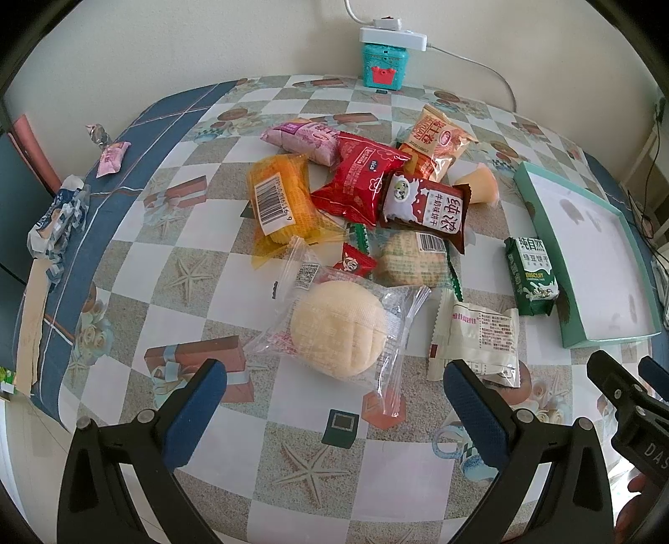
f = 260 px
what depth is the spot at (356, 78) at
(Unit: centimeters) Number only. 38.2
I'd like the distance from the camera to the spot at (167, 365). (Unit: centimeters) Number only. 16.6
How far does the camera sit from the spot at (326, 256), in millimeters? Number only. 206
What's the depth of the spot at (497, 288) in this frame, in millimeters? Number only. 192
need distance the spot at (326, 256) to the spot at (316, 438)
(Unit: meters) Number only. 0.137
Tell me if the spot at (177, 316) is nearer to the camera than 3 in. Nope
